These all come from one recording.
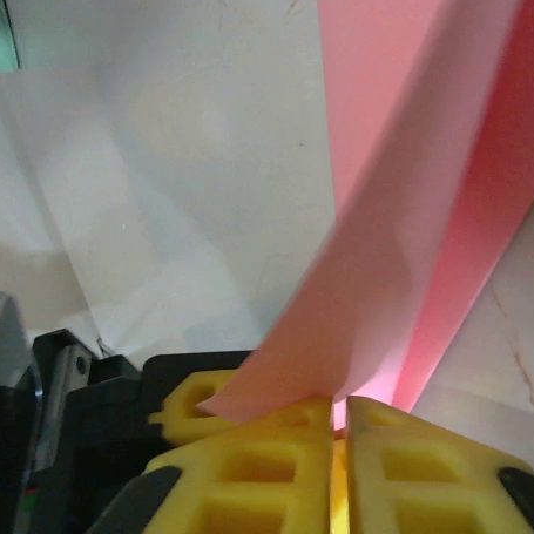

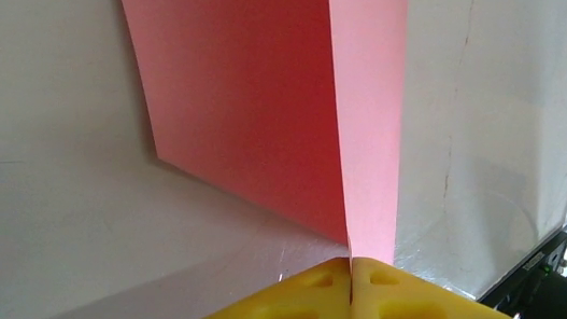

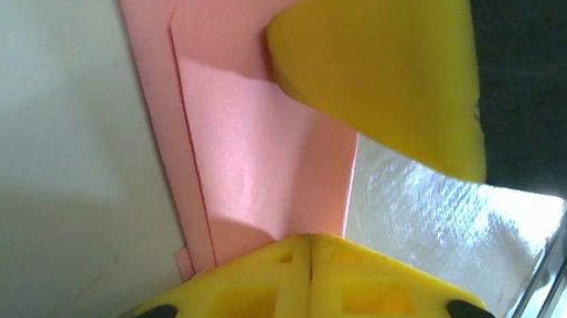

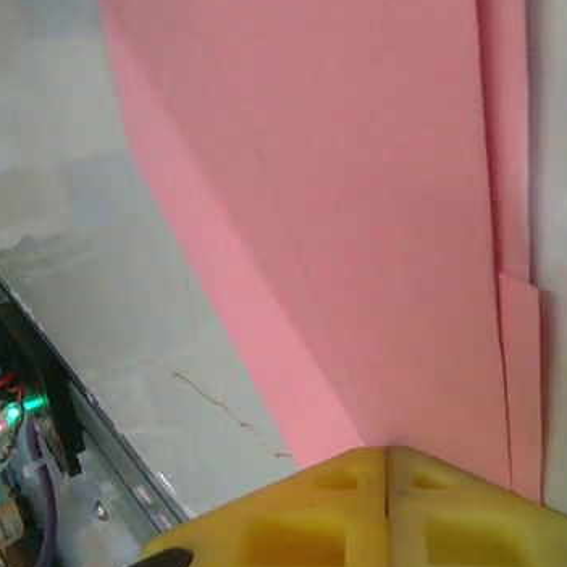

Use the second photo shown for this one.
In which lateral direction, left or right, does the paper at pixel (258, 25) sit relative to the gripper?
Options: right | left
left
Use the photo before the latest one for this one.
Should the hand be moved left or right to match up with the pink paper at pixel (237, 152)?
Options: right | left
left
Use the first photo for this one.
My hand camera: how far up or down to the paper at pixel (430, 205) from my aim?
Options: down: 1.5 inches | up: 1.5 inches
up: 1.5 inches
